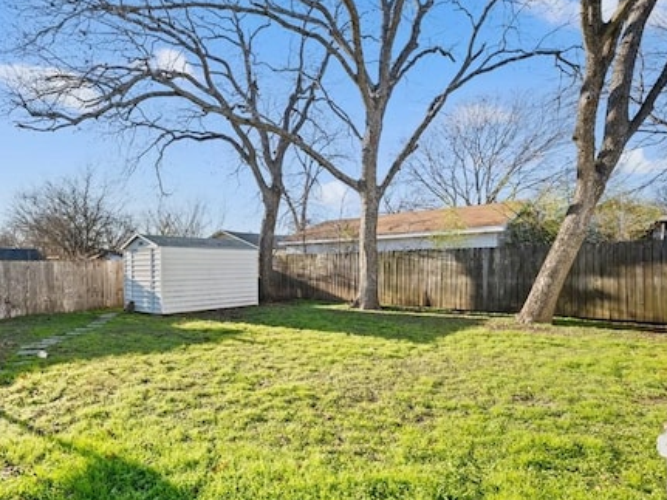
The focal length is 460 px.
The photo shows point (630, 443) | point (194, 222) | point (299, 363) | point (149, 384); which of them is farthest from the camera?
point (194, 222)

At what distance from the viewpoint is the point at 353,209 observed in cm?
2463

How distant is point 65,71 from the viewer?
371 inches

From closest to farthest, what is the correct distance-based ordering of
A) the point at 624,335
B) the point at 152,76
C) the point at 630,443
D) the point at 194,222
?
1. the point at 630,443
2. the point at 624,335
3. the point at 152,76
4. the point at 194,222

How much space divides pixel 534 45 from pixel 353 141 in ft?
18.1

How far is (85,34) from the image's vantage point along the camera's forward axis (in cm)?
960

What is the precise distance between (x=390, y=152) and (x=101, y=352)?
14.1 m

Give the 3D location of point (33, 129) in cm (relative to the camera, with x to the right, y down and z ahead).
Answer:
(-634, -254, 915)

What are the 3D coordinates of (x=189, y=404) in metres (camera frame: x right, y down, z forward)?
(-1.26, 1.36, 3.78)

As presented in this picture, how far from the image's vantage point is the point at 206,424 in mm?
3316

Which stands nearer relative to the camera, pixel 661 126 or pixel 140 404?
pixel 140 404

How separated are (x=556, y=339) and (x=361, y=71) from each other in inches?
290

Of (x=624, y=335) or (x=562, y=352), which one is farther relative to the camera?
(x=624, y=335)

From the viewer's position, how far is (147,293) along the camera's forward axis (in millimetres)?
11013

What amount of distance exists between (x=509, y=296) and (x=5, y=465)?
35.4ft

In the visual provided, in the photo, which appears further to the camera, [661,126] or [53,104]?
[661,126]

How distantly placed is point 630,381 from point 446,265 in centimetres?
745

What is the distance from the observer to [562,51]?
37.1 feet

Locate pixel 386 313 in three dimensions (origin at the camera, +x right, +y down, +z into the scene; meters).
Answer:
(1.23, 1.56, 11.17)

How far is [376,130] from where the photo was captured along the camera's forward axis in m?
11.7

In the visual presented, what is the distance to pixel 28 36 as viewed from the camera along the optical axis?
912cm

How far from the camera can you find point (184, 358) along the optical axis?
570 centimetres

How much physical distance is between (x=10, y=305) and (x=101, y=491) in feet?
33.3
